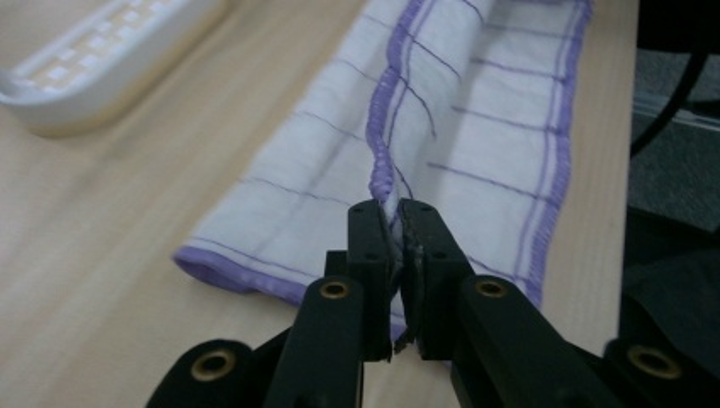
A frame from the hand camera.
Q1. Which is further into the scene, the point at x=681, y=124 or the point at x=26, y=228?
A1. The point at x=681, y=124.

Q2. Which sits in front relative to the camera, the point at x=174, y=89 or the point at x=444, y=378?
A2. The point at x=444, y=378.

Q3. Tell me the distance from the viewpoint to the point at x=172, y=335. A rough figure will do. Don't use digits.
A3. Fifteen centimetres.

Q4. How much is the distance from the point at x=26, y=228 to the point at x=681, y=124? A rough figure will do. Don't use digits.
A4. One hundred forty-three centimetres.

Q5. Work out how far the point at x=330, y=291 is from the camera's viewpoint. A rough figure will do. Don't use digits.
A5. Seven centimetres.

Q6. what is distance between the point at x=172, y=335 and the point at x=330, y=291
A rough figure will do. Don't use digits.
A6. Eleven centimetres.

